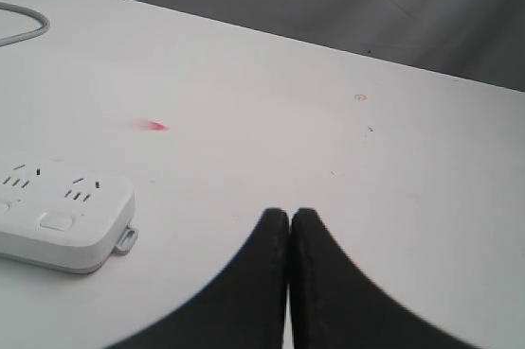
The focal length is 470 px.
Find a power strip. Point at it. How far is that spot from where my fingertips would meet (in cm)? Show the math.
Where the fingertips would meet: pixel (289, 266), depth ≈ 12.0 cm
Power strip: pixel (53, 216), depth ≈ 29.1 cm
Ahead = object depth - fingertip depth = 29.1 - 12.0 = 17.1 cm
Right of the fingertips ≈ -14.3 cm
Down from the fingertips ≈ 1.6 cm
Total distance = sqrt(ahead^2 + right^2 + down^2) = sqrt(17.1^2 + (-14.3)^2 + 1.6^2) = 22.3 cm
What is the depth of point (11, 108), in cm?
42.2
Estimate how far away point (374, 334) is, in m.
0.06
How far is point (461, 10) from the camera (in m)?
0.90
